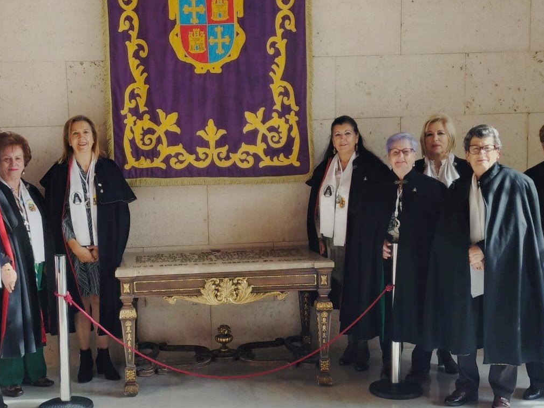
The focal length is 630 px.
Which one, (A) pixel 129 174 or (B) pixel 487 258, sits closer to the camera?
(B) pixel 487 258

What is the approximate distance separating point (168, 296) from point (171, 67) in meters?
1.57

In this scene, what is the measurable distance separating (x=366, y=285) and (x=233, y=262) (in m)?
0.85

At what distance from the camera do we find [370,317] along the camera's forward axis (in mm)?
4049

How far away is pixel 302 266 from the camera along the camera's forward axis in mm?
4013

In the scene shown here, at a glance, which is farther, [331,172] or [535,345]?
[331,172]

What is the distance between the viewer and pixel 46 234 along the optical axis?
3.93 m

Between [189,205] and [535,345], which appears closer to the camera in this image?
[535,345]

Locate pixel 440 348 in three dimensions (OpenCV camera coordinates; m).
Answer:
(1.07, 0.92, 4.16)

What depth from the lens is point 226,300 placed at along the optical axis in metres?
3.95

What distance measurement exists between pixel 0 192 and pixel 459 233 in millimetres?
2646

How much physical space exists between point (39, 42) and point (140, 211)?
1365 millimetres

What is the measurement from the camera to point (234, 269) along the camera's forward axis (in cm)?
396

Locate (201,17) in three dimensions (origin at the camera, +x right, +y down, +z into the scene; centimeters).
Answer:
(-49, -129, 428)

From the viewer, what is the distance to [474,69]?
468cm

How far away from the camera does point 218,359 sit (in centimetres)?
446

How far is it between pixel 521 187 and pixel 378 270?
0.97 metres

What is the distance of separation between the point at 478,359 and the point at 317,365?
120cm

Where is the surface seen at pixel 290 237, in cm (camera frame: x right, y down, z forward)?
(13, 24, 462)

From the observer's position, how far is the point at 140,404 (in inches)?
147

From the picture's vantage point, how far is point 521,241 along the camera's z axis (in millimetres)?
3476
